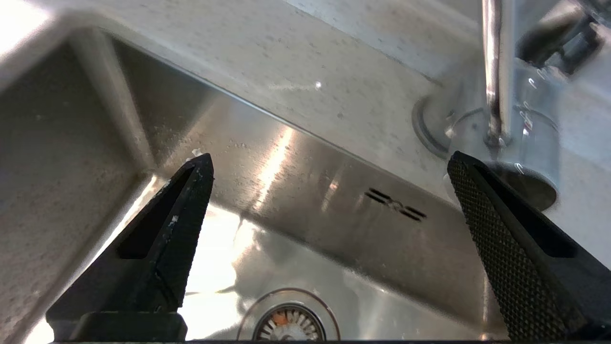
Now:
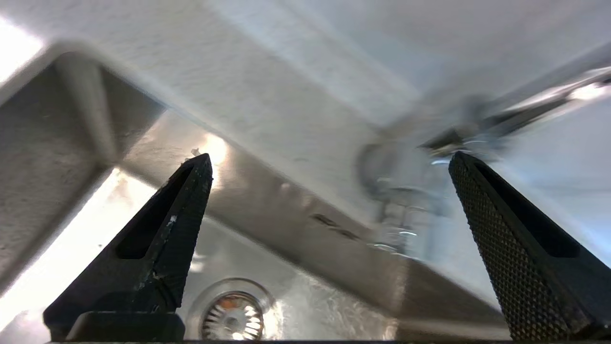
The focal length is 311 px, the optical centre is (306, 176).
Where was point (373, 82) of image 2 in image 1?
[421, 19]
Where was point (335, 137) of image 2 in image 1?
[383, 89]
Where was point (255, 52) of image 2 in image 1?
[278, 8]
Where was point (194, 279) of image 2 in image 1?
[241, 291]
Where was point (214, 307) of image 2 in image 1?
[266, 323]
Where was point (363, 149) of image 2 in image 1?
[421, 100]
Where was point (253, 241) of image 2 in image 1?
[304, 246]
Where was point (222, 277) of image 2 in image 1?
[273, 288]
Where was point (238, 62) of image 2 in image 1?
[260, 19]
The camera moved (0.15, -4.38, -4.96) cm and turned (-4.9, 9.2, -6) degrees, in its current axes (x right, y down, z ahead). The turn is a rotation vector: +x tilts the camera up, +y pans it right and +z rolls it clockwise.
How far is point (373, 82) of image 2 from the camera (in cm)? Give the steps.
Same point in image 1: (421, 19)
Lens distortion: small
Corrected for the turn = (421, 19) rotated by (4.9, -9.2, 6) degrees = (388, 4)
Disparity in y = 4 - 82 = -78 px
Pixels from centre = 4 - 176 = -172 px
Depth = (focal length * move down - pixels from centre * move ahead) / disparity = (311 * (-4.38) - (-172) * (-4.96)) / (-78) = (-1362.18 - 853.12) / (-78) = -2215.3 / (-78) = 28.4 cm
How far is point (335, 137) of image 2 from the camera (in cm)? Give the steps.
Same point in image 1: (383, 89)
Lens distortion: small
Corrected for the turn = (383, 89) rotated by (4.9, -9.2, 6) degrees = (343, 69)
Disparity in y = 69 - 137 = -68 px
Pixels from centre = 69 - 176 = -107 px
Depth = (focal length * move down - pixels from centre * move ahead) / disparity = (311 * (-4.38) - (-107) * (-4.96)) / (-68) = (-1362.18 - 530.72) / (-68) = -1892.9 / (-68) = 27.8 cm
